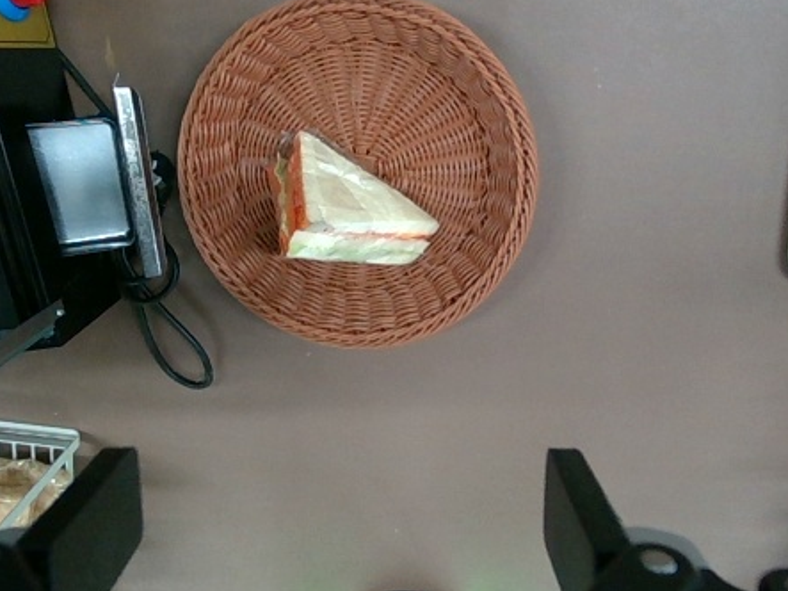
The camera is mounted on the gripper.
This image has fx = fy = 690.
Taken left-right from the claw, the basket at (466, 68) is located 0.067 meters right.
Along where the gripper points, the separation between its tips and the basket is 0.405 meters.
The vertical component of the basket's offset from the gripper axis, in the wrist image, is 0.120 meters up.
